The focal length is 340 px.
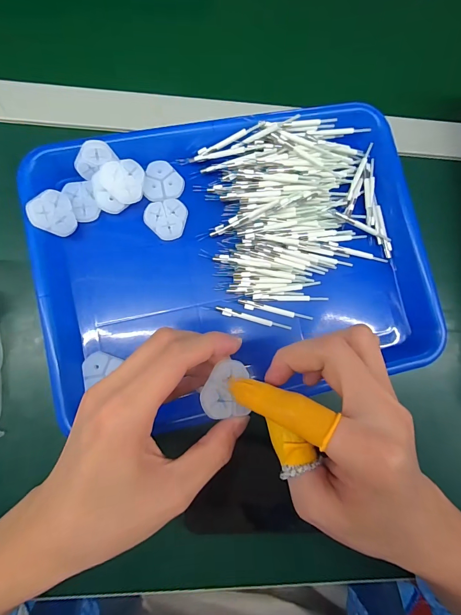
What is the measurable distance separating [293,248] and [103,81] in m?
0.71

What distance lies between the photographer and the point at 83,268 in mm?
290

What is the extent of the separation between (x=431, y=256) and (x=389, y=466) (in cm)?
28.0

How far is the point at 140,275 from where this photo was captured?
299 mm

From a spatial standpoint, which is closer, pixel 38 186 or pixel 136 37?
pixel 38 186

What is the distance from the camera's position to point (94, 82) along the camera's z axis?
0.73 m

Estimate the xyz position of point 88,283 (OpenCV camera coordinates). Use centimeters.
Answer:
(-12.4, -2.0, 28.9)

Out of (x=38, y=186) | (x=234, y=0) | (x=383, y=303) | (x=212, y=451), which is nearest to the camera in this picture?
(x=212, y=451)

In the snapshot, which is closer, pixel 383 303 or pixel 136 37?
pixel 383 303

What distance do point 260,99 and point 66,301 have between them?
0.75 meters

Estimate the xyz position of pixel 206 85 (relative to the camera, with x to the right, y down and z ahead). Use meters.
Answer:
(-0.057, -0.530, 0.793)

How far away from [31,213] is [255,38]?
27.50 inches

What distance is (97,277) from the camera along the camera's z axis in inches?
11.52

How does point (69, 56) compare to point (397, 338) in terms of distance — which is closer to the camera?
point (397, 338)

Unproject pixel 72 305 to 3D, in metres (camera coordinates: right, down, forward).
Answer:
(-0.134, -0.002, 0.281)

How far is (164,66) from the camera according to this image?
0.75 m

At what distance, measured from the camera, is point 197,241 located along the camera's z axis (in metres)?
0.30

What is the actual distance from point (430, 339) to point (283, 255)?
0.15 metres

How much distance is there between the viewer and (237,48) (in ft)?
2.38

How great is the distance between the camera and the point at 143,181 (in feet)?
0.95

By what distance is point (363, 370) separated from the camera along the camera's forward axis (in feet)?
0.58

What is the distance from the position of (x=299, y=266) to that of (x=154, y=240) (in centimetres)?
13.1

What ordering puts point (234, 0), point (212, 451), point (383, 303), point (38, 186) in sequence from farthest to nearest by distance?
point (234, 0), point (383, 303), point (38, 186), point (212, 451)
